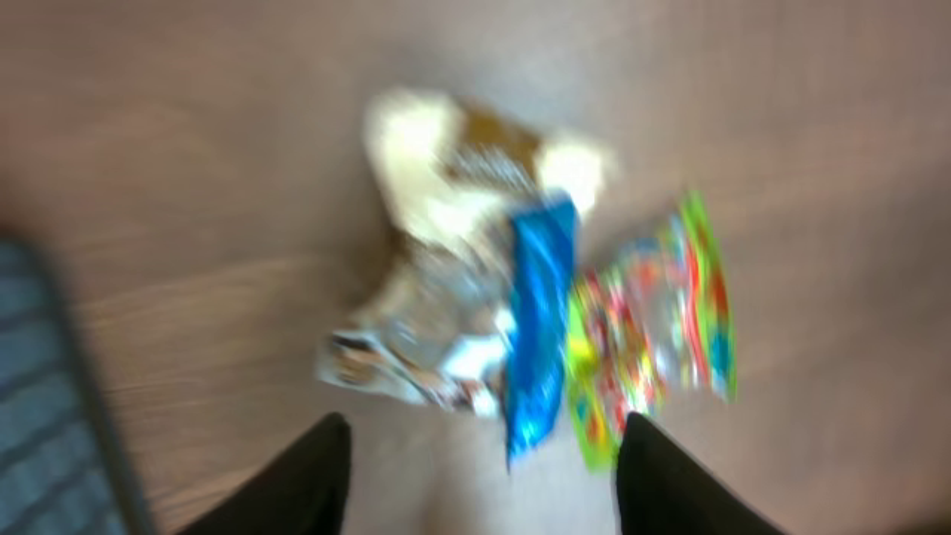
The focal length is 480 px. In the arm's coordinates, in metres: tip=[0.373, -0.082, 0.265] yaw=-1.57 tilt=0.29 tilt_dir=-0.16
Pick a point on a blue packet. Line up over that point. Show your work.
Blue packet: at (546, 222)
Where the gripper would land: (458, 261)
Gap right in the image ≈ 0.057 m
Gap up in the image ≈ 0.028 m
Image right, in the arm's axes = (cos(yaw), sin(yaw)) = (cos(-1.57), sin(-1.57)) = (0.001, -1.000)
Image up, in the arm's axes = (-sin(yaw), cos(yaw)) = (1.000, 0.001)
Move = gap right * image right + gap up * image up = 0.057 * (0.001, -1.000) + 0.028 * (1.000, 0.001) = (0.028, -0.057) m
New position = tip + move = (0.373, -0.082) + (0.028, -0.057) = (0.401, -0.139) m
Length of the move = sqrt(0.028^2 + (-0.057)^2) = 0.064 m
Lined up to begin with (within 0.02 m)? 0.064 >= 0.02, so no
